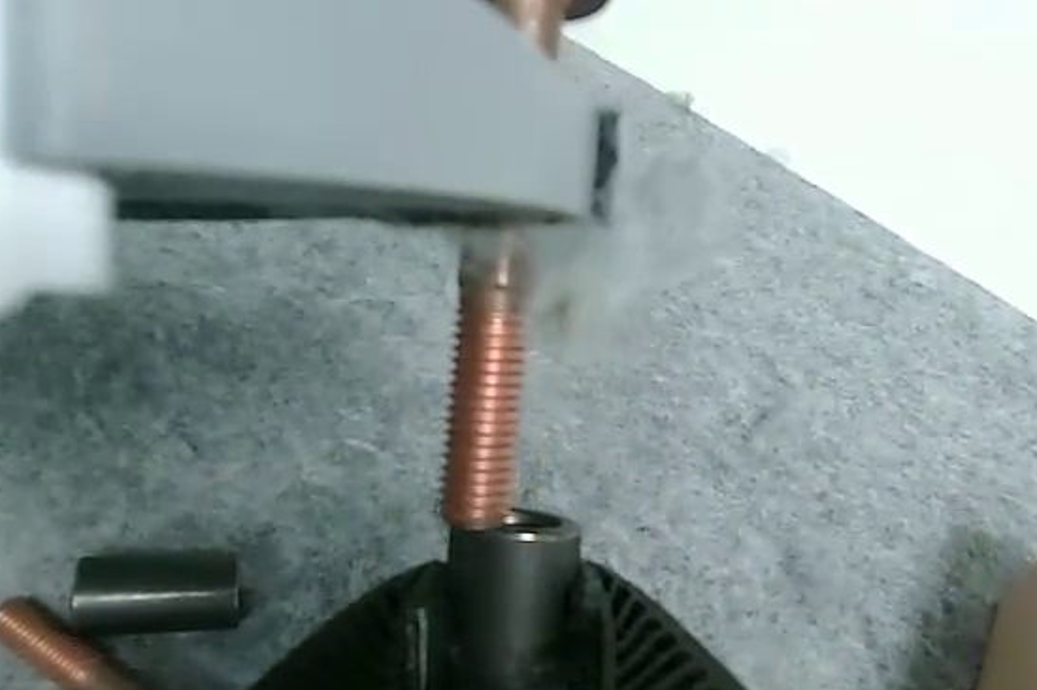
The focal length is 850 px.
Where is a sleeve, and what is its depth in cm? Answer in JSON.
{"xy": [159, 589], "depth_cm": 18.9}
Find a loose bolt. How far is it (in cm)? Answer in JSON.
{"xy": [85, 670], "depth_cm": 17.9}
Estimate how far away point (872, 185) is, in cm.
43.7
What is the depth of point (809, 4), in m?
0.415
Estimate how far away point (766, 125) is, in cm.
45.4
